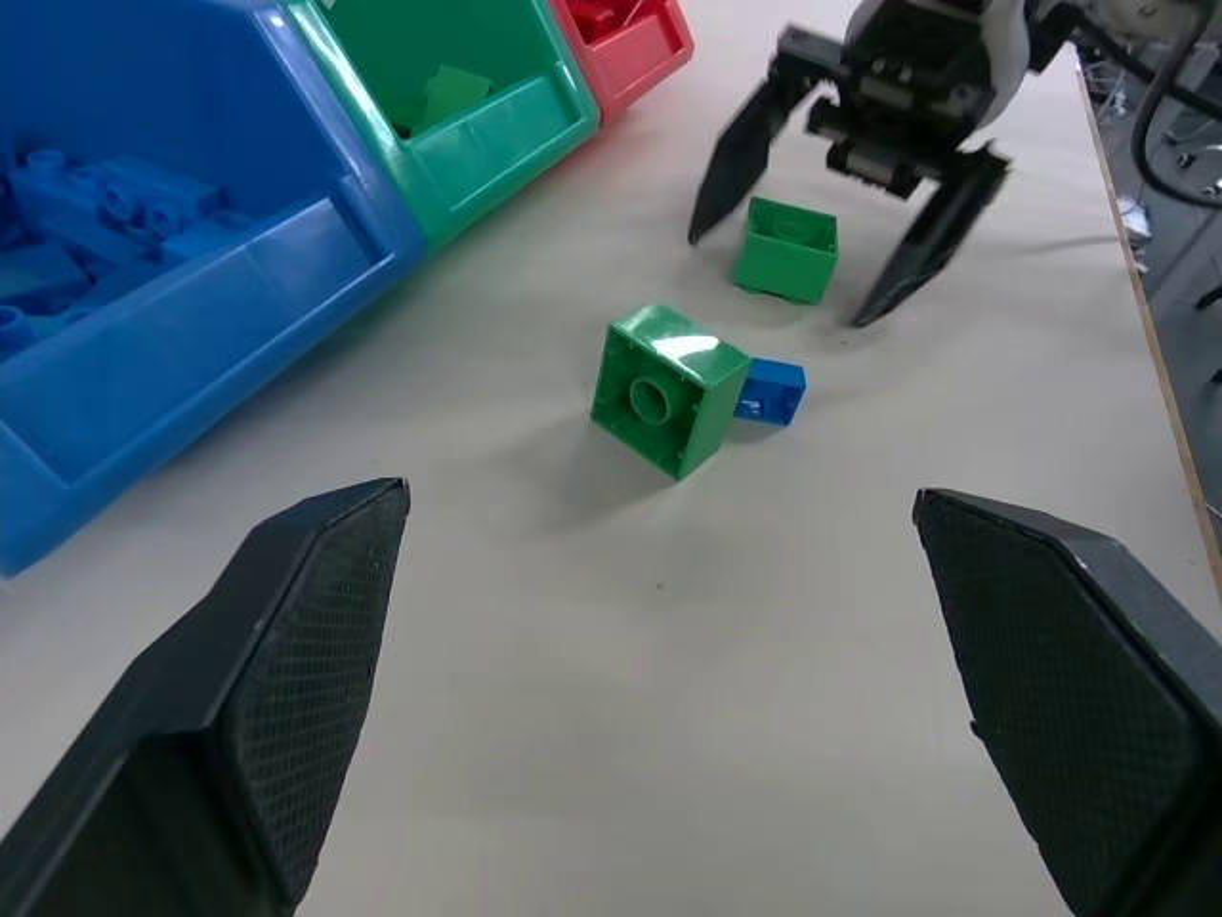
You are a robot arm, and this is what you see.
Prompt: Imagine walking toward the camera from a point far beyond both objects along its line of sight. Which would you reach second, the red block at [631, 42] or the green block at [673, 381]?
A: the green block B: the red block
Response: A

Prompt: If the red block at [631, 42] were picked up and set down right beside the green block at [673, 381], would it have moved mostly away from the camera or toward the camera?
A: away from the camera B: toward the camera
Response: B

